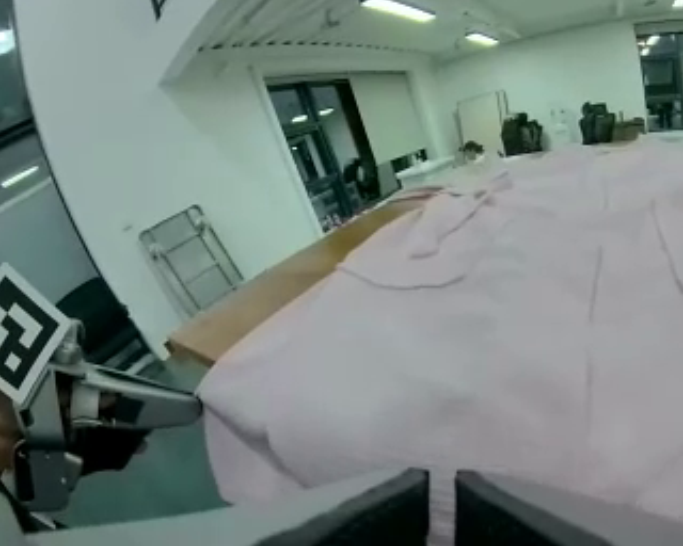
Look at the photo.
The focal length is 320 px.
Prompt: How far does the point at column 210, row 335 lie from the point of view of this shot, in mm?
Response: 403 mm.

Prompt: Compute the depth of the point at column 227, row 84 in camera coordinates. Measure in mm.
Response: 3528 mm.

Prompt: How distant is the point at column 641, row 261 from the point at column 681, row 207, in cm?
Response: 13.1 cm.

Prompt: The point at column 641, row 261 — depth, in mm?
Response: 161 mm.

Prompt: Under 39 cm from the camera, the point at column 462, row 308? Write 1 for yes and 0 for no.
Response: 1

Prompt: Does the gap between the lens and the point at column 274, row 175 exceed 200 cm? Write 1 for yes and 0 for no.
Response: 1

